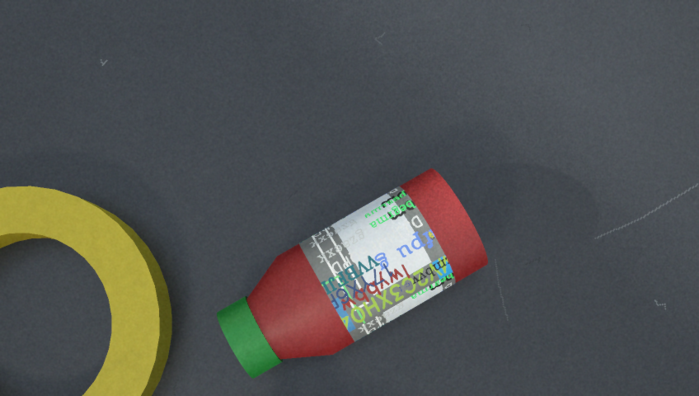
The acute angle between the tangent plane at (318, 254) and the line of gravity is 53 deg.
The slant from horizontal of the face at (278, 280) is 45 deg.
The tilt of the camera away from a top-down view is 8 deg.
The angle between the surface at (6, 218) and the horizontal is 0 deg.
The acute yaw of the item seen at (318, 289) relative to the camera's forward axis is 61 deg.
